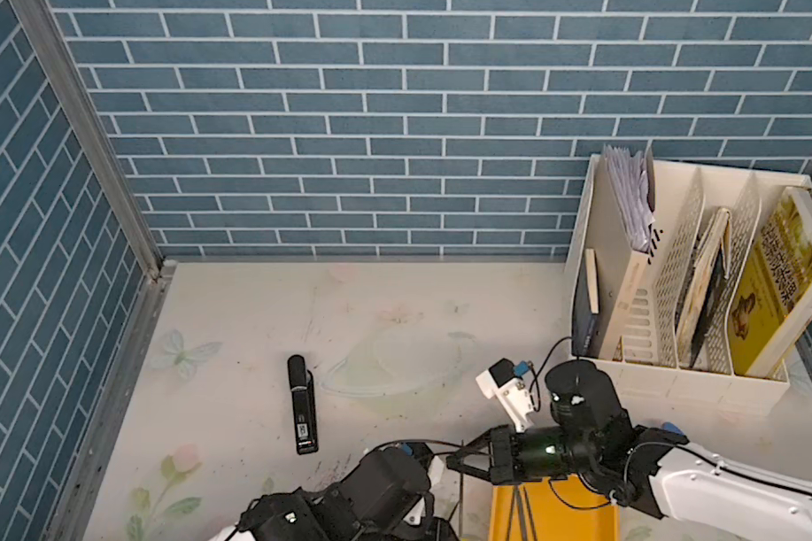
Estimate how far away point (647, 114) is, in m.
1.040
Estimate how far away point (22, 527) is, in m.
0.894
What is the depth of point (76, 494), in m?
0.979
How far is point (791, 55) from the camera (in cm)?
96.3
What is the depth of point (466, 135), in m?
1.064
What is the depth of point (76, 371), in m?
1.021
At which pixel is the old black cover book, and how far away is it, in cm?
(698, 318), 103.9 cm
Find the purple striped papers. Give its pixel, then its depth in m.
(630, 171), 0.936 m
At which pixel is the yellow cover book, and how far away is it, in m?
(797, 271), 0.901 m
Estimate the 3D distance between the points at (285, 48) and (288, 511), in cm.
68.8
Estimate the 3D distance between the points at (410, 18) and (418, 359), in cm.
52.2
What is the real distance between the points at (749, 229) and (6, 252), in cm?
103.1
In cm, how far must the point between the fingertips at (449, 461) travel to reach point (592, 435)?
20.8
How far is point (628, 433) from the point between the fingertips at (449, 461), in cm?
22.7
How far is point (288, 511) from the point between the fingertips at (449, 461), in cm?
28.4
